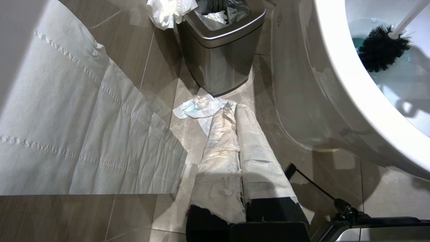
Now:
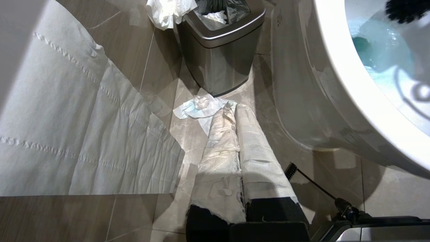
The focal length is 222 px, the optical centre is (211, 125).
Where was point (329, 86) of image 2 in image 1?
[330, 86]
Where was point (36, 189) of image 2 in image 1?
[37, 188]
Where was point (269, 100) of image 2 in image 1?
[268, 100]
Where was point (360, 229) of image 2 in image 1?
[359, 229]
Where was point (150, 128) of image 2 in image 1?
[152, 128]
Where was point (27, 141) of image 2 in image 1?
[27, 140]
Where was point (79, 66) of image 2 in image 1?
[79, 65]
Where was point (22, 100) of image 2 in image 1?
[23, 99]
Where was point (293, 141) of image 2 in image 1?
[292, 142]
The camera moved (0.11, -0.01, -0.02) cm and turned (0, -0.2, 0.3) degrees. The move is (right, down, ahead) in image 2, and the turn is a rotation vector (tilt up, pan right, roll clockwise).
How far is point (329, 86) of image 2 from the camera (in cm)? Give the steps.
Same point in image 1: (330, 86)
Lens distortion: small
Corrected for the turn = (330, 86) rotated by (0, 0.2, -0.3) degrees = (331, 85)
Shift in x = 331 - 329 = 2 px, too small to triangulate
Depth by eye ≈ 34.9 cm
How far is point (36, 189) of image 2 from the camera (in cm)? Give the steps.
Same point in image 1: (37, 188)
Lens distortion: small
Corrected for the turn = (37, 188) rotated by (0, 0.2, -0.3) degrees = (39, 189)
Shift in x = 39 - 36 = 3 px, too small to triangulate
Depth by eye ≈ 12.2 cm
